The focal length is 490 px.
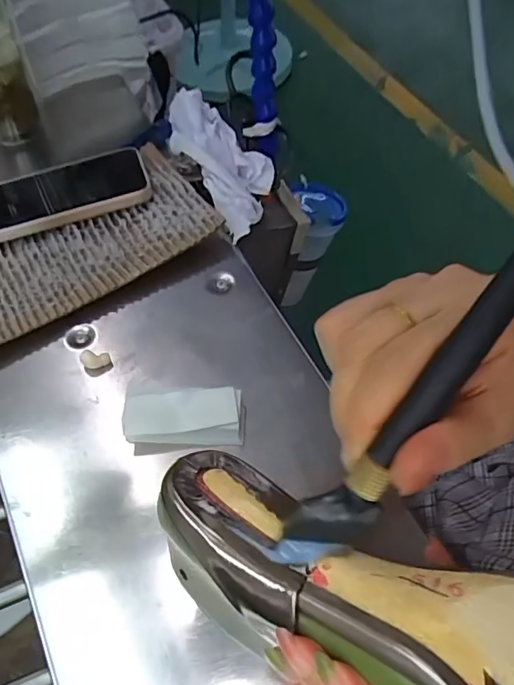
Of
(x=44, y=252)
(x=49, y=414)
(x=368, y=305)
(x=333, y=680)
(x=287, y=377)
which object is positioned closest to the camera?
(x=333, y=680)

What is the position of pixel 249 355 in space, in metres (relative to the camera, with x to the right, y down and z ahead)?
(-0.008, 0.014, 0.379)

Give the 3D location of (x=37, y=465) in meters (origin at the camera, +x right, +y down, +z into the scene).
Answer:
(-0.279, 0.157, 0.567)

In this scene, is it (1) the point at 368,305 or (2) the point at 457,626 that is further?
(1) the point at 368,305

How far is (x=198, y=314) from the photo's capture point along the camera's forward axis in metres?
0.404

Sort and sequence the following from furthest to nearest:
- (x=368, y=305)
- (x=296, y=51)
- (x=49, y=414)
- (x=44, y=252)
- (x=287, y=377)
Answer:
(x=296, y=51) → (x=49, y=414) → (x=44, y=252) → (x=287, y=377) → (x=368, y=305)

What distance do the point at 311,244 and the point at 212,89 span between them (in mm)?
1463

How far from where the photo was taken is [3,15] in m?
0.487

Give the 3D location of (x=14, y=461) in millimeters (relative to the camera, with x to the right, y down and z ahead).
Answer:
(-300, 147, 550)

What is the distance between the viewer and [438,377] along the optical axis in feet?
0.592

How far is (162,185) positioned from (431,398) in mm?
353

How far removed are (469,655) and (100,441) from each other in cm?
53.3

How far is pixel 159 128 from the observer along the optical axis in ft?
1.734

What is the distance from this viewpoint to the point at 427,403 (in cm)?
18.1

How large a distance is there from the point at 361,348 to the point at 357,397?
0.019 meters

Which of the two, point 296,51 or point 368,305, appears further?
point 296,51

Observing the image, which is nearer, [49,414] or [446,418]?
[446,418]

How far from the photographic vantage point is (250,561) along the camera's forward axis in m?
0.198

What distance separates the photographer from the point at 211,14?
1.969 metres

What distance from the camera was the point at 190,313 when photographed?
404mm

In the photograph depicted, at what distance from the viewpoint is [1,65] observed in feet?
1.685

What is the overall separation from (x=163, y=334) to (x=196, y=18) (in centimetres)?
184.2

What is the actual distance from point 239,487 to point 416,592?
9.2cm
